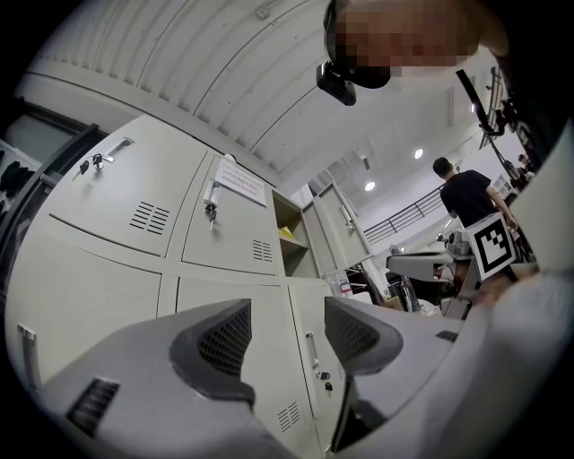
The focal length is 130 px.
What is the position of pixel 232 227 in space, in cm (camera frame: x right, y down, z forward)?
(-14.9, -0.5, 35.5)

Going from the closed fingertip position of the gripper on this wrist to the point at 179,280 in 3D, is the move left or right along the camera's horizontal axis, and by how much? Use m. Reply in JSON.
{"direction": "left", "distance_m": 0.201}

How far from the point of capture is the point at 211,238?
29.0 cm

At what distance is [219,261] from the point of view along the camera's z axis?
0.28 m

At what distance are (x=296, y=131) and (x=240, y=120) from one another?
2.009ft

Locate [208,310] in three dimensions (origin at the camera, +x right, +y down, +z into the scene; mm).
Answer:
(-54, 56, 77)

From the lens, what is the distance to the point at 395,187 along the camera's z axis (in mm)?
5170

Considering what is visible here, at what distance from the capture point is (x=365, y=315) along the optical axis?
0.07 m

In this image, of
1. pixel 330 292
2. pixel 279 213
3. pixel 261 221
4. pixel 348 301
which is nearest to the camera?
pixel 348 301

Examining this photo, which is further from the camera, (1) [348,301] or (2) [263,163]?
(2) [263,163]

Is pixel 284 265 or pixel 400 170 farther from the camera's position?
pixel 400 170

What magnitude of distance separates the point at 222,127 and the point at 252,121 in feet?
1.05

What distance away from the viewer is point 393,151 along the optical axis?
374.0 cm

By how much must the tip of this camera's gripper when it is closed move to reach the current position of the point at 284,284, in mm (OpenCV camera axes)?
(-15, 114, 281)

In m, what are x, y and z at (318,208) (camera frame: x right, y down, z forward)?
(0.166, -0.110, 0.695)

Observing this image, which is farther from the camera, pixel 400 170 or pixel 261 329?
pixel 400 170

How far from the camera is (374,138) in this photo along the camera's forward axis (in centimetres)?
340.0

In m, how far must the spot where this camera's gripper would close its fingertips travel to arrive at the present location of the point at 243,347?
0.07

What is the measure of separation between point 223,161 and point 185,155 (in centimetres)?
15.2

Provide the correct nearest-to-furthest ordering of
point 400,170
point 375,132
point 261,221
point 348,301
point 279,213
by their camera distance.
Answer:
point 348,301 < point 261,221 < point 279,213 < point 375,132 < point 400,170

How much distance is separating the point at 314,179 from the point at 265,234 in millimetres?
4131

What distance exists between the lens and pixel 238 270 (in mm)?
303

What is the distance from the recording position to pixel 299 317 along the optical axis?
357 millimetres

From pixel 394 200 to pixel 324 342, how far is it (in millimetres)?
6950

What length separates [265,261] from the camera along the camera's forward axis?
385 mm

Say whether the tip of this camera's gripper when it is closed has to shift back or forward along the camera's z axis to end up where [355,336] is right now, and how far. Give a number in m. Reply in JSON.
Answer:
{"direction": "back", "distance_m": 0.039}

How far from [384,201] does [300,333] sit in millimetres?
7012
